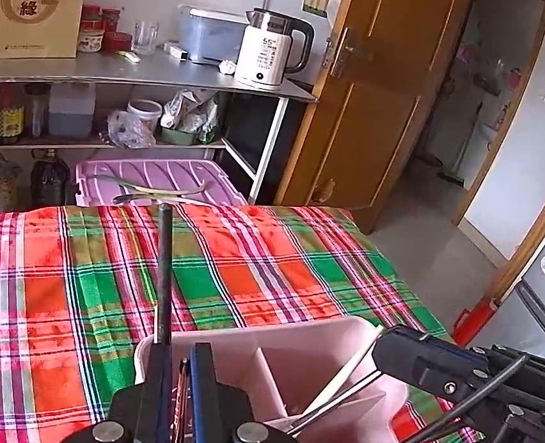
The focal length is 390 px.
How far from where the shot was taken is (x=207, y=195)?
4.289ft

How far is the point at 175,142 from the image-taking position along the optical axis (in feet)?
4.70

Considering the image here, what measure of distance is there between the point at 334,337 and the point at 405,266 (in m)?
2.01

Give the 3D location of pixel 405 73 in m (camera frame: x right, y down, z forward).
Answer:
(0.581, -0.617, 1.510)

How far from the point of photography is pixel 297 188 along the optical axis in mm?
1539

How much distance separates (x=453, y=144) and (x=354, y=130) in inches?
106.12

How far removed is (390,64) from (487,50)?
2630 millimetres

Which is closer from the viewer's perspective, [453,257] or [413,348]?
[413,348]

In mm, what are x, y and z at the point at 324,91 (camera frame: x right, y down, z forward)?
(193, -445, 1297)

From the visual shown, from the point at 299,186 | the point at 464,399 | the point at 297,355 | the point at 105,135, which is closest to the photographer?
the point at 464,399

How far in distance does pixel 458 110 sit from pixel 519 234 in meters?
1.53

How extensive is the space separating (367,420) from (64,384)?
0.760 feet

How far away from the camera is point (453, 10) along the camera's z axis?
1471mm

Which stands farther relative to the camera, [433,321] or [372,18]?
[372,18]

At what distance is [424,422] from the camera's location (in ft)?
1.18

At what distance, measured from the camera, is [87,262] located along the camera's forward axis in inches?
15.07

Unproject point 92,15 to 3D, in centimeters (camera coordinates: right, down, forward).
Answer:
(-56.5, -71.9, 110.1)

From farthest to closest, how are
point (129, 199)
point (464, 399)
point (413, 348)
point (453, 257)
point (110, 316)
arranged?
1. point (453, 257)
2. point (129, 199)
3. point (110, 316)
4. point (413, 348)
5. point (464, 399)

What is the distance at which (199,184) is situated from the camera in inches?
53.27

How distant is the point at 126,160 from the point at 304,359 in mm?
1277

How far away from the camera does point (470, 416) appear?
0.12m

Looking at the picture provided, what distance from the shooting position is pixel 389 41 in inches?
52.85

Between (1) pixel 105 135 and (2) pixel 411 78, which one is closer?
(1) pixel 105 135
